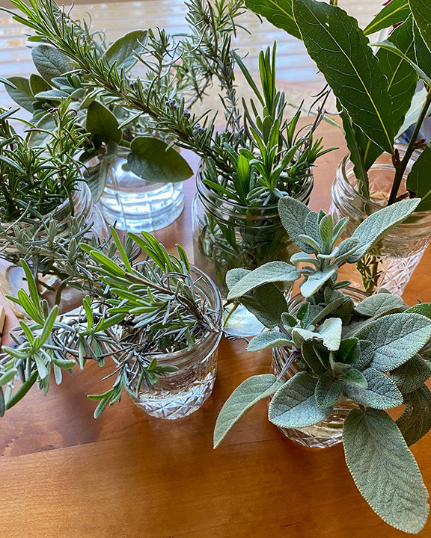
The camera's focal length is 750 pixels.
Find the depth of the clear glass jar @ (238, 243). I need it in cm. Use a full sentence. From where the picture was taken, the clear glass jar @ (238, 243) is about 47.9 cm away.
How far away does the fuzzy sage leaf @ (387, 476) sit from the point where this was shot? I need it in cm. Use a full sentence. The fuzzy sage leaf @ (387, 476) appears at a camera distance of 36.1 cm.
Depth-wise, which is further back, pixel (417, 284) or the glass rim @ (236, 205)? Use a full sentence. Of the pair pixel (417, 284) and the glass rim @ (236, 205), the one farther out is pixel (417, 284).
